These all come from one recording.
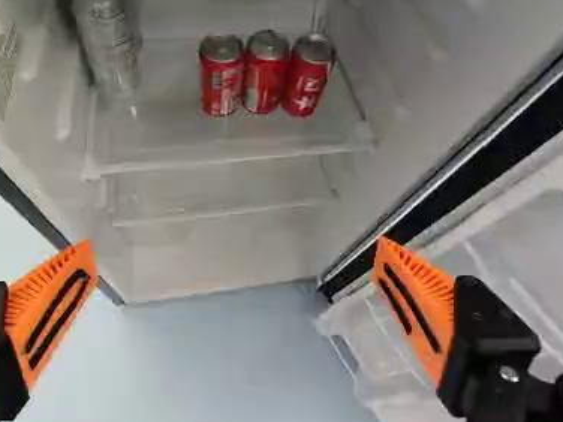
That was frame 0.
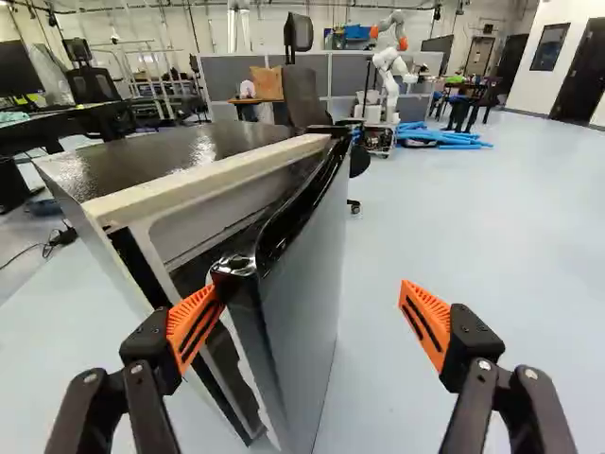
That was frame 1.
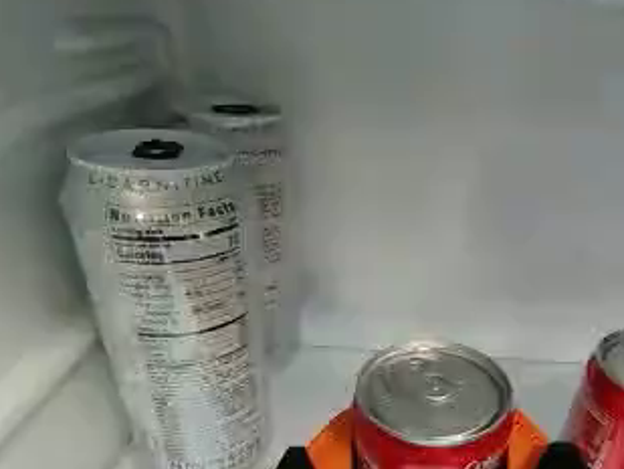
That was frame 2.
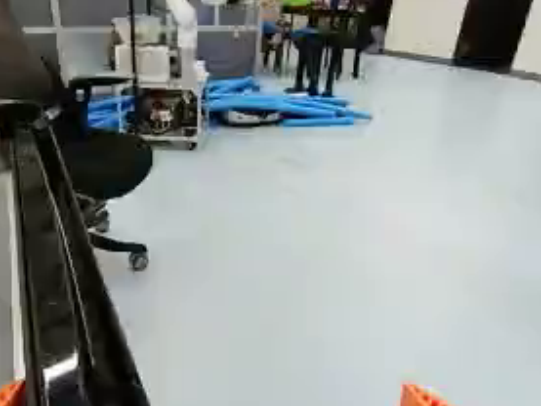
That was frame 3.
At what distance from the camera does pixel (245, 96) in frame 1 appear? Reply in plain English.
280.7 cm from the camera.

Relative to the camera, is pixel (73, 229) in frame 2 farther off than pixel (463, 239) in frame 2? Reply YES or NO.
NO

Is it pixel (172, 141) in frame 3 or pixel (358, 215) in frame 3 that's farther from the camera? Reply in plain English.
I think pixel (172, 141) in frame 3.

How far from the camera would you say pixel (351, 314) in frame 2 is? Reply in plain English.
Roughly 35.5 cm.

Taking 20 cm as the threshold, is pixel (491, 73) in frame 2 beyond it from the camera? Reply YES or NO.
YES

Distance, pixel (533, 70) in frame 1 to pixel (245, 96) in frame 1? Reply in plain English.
Straight line: 712.0 cm.

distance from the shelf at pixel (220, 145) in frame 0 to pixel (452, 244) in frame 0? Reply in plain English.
~28.9 cm

